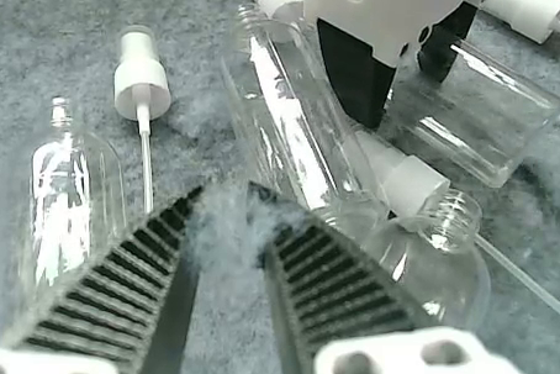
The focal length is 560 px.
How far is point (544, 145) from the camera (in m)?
0.239
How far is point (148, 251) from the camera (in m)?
0.107
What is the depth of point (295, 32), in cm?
23.4
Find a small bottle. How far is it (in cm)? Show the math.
Position in the image: (62, 194)
Endpoints: (3, 208), (122, 196)
Apparent size = √((122 - 3)² + (208 - 196)²) = 120 px
True size ≈ 4.4 cm
Distance = focal length · true size / apparent size = 560 · 4.4 / 120 = 20.5 cm
